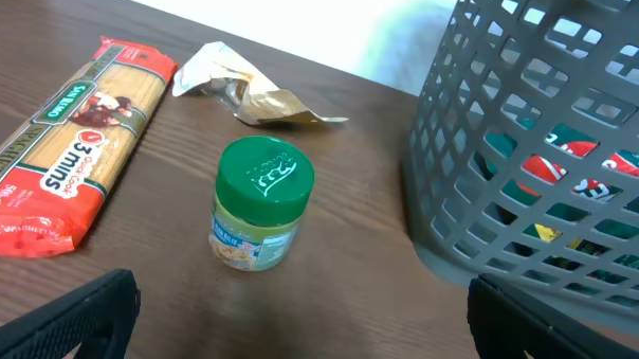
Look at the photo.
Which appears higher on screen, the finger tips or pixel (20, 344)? the finger tips
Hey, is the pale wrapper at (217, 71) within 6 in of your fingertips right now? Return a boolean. false
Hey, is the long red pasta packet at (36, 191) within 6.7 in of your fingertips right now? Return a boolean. false
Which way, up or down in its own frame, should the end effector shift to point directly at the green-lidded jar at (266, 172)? down
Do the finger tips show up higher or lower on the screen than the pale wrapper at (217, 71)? lower
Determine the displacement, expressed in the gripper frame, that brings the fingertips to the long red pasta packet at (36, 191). left by 7.2 in, then down by 1.7 in, then forward by 5.2 in
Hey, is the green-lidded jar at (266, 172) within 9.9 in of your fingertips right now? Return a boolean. true
